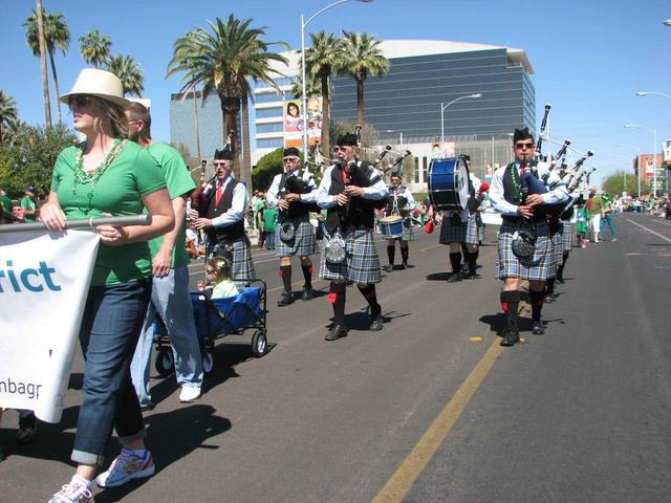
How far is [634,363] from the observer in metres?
6.29

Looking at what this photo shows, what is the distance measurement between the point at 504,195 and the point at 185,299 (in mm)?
3513

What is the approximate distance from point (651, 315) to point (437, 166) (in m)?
3.77

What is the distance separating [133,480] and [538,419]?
2614 millimetres

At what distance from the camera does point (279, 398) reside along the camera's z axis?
17.5ft

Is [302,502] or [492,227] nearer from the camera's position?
[302,502]

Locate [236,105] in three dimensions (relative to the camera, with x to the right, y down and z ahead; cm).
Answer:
(-485, -716, 3441)

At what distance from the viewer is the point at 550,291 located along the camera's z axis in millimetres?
10461

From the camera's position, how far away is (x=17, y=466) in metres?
4.11

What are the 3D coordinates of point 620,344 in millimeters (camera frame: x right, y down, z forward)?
(2880, 939, 7113)

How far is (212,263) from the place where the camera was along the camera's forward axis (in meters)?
6.80

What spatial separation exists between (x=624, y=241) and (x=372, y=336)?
20.6m

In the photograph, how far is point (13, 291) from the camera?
3510 mm

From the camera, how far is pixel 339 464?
398 cm

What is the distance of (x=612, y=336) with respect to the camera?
7496 millimetres

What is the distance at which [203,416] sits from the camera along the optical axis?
4.97 meters

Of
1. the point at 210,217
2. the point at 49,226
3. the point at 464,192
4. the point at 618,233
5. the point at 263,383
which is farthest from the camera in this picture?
the point at 618,233

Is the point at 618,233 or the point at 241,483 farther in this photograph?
the point at 618,233

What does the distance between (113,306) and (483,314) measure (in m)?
6.26

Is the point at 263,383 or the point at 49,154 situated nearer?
the point at 263,383

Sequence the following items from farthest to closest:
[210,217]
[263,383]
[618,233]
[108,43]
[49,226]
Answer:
[108,43] → [618,233] → [210,217] → [263,383] → [49,226]

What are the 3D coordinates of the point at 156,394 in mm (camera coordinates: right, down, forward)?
(-1433, 1147, 5637)

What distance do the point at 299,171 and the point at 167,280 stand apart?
4953mm
